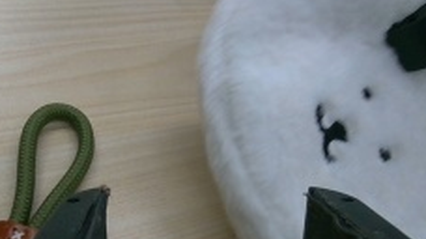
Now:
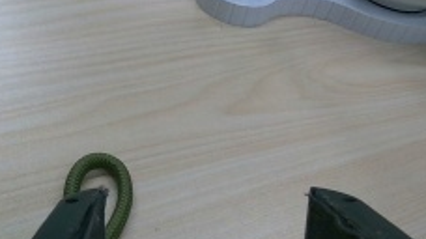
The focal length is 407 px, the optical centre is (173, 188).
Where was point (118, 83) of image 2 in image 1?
[86, 38]
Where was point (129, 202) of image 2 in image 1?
[90, 155]
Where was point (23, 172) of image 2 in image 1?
out of view
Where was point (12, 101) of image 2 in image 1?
out of view
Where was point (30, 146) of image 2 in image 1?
out of view
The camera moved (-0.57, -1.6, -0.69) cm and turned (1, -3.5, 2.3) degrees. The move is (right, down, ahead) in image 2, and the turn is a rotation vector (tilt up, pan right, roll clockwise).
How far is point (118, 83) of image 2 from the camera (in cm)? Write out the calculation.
Same point in image 1: (86, 38)
Lens distortion: small
Without the rotation = (86, 38) rotated by (-1, 3.5, -2.3) degrees = (106, 51)
Parallax in y = 51 - 83 = -32 px
Pixels from centre = 51 - 188 = -137 px
Depth = (focal length * move down - pixels from centre * move ahead) / parallax = (407 * (-1.6) - (-137) * (-0.69)) / (-32) = (-651.2 - 94.53) / (-32) = -745.73 / (-32) = 23.3 cm
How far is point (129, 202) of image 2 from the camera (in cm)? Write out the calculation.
Same point in image 1: (90, 155)
Lens distortion: small
Without the rotation = (90, 155) rotated by (-1, 3.5, -2.3) degrees = (115, 165)
Parallax in y = 165 - 202 = -37 px
Pixels from centre = 165 - 188 = -23 px
Depth = (focal length * move down - pixels from centre * move ahead) / parallax = (407 * (-1.6) - (-23) * (-0.69)) / (-37) = (-651.2 - 15.87) / (-37) = -667.07 / (-37) = 18.0 cm
